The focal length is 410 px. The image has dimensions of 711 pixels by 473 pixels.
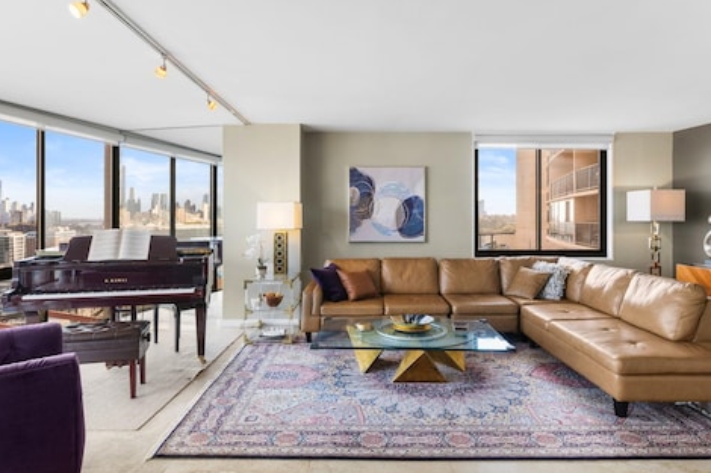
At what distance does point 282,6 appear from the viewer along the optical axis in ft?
7.23

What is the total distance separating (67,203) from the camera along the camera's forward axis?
490cm

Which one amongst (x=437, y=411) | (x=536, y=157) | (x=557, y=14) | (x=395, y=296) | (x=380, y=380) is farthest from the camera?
(x=536, y=157)

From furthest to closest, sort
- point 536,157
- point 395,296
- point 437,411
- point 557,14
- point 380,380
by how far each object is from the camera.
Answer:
point 536,157, point 395,296, point 380,380, point 437,411, point 557,14

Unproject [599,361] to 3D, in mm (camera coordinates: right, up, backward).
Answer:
(1683, -858, -2873)

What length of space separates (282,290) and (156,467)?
9.47 ft

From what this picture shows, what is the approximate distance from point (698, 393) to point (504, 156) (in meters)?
3.63

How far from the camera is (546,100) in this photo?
3.93 metres

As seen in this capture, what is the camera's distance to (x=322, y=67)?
10.2 ft

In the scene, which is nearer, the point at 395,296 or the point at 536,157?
the point at 395,296

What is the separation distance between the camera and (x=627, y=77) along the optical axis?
327 cm

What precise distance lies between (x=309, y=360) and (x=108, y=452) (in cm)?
175

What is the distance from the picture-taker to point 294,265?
5.15 m

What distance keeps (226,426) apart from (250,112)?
3.15m

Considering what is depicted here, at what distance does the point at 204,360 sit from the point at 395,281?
2.22m

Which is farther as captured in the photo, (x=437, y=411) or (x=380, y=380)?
(x=380, y=380)

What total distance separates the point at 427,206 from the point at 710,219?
3.13 meters

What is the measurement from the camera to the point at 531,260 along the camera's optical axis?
16.2 feet

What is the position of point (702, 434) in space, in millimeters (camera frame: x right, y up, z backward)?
(2096, -1190, -2529)

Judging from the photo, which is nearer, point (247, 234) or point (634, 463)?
point (634, 463)

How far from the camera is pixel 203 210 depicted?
23.5 ft

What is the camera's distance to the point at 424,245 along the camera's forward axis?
5.50 m

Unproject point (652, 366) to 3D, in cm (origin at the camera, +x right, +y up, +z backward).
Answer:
(190, -82, -266)
